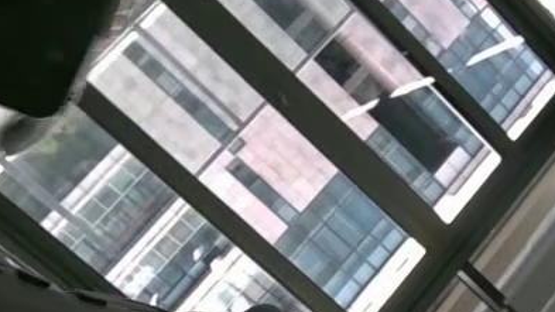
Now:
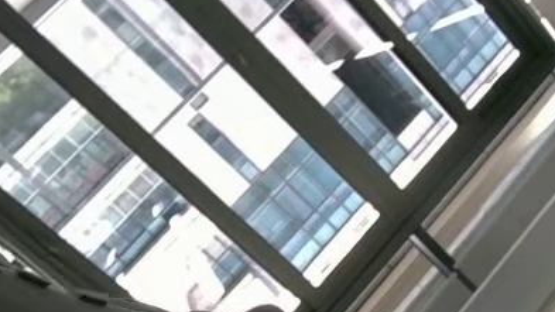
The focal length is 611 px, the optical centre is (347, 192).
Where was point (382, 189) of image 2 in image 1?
[426, 224]
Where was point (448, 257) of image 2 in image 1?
[497, 293]
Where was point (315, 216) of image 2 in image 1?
[354, 256]
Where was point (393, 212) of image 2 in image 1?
[439, 247]
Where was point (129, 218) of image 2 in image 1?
[170, 262]
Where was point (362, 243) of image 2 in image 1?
[408, 280]
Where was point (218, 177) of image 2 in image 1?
[257, 218]
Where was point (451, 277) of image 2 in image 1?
out of view
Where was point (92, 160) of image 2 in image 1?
[134, 206]
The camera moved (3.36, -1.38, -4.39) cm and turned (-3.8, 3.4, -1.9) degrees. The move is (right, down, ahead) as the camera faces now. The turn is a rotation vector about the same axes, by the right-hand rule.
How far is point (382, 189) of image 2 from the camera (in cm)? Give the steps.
Match in image 1: (426, 224)
Lens distortion: small
Corrected for the turn = (426, 224) rotated by (3.8, -3.4, 1.9) degrees = (389, 185)
Shift in x = 389 − 382 = 7 px, too small to triangulate
Depth ≈ 324.4 cm
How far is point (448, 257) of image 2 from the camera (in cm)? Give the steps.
Match in image 1: (497, 293)
Lens distortion: small
Corrected for the turn = (497, 293) rotated by (3.8, -3.4, 1.9) degrees = (455, 255)
Shift in x = 455 − 448 = 7 px, too small to triangulate
Depth ≈ 345.1 cm
